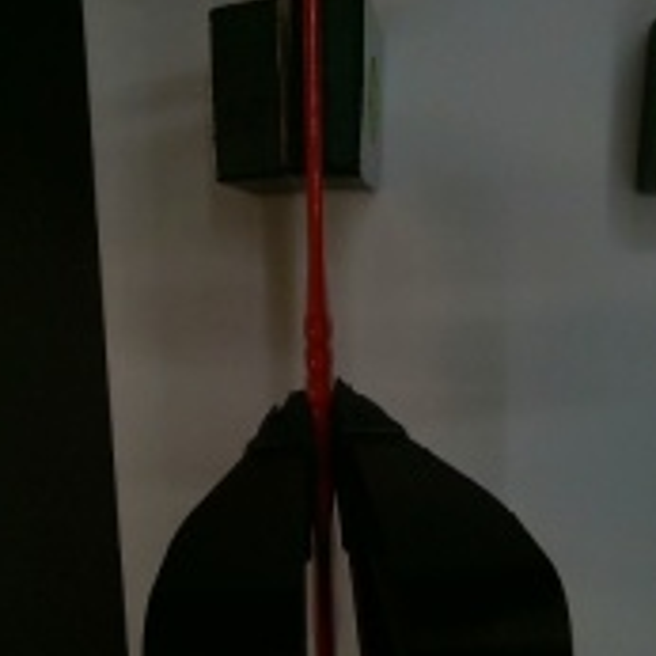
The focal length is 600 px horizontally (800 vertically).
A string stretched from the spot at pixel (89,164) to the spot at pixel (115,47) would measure 3 centimetres.
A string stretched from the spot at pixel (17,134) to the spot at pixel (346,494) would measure 19 centimetres.
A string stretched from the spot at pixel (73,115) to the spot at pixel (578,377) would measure 19 centimetres.
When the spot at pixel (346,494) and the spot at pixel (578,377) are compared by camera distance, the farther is the spot at pixel (578,377).
